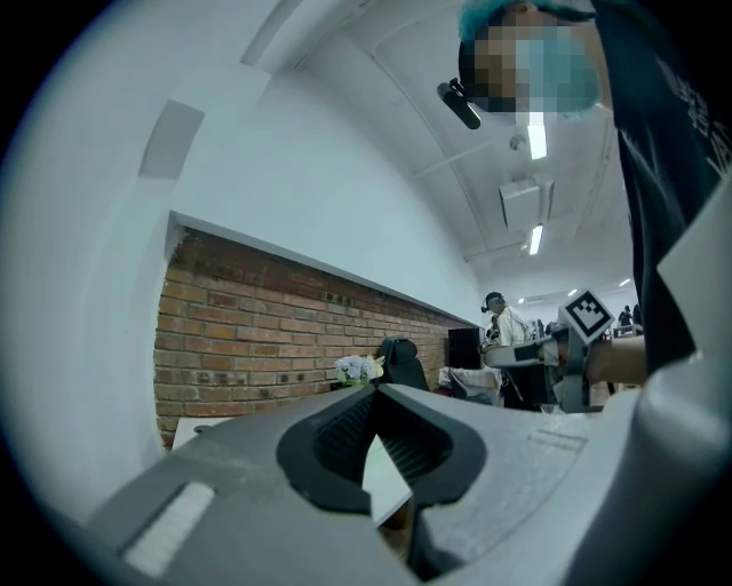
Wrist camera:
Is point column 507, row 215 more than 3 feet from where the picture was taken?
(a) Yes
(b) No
(a)
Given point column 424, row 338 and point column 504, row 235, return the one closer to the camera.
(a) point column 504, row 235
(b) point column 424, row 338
(b)
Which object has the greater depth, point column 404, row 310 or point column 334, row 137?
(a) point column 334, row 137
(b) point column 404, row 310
(b)
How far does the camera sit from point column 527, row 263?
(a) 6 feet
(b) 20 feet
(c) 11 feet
(c)
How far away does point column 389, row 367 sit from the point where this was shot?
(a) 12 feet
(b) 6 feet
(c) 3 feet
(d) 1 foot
(c)
